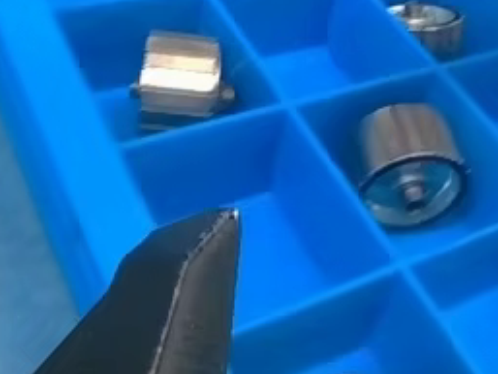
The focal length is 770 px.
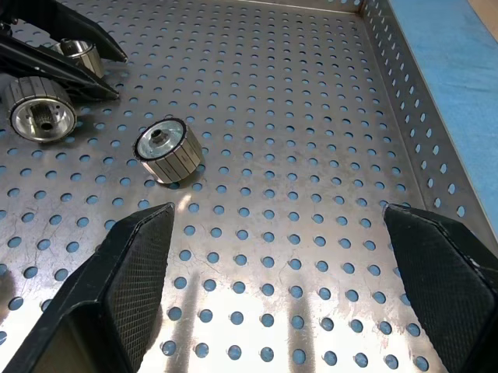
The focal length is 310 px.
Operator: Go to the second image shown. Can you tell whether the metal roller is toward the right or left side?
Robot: Left
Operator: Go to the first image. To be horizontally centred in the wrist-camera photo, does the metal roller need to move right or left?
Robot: Left
